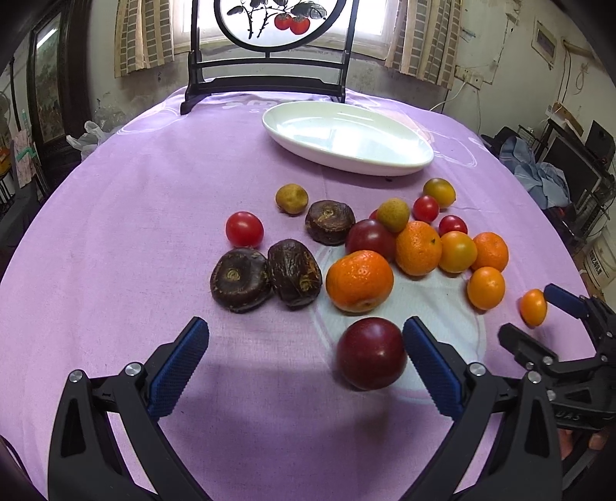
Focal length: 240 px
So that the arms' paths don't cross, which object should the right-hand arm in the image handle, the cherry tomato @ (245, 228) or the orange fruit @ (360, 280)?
the orange fruit
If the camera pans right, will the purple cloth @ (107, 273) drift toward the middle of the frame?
no
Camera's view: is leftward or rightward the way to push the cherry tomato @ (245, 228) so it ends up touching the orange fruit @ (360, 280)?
rightward
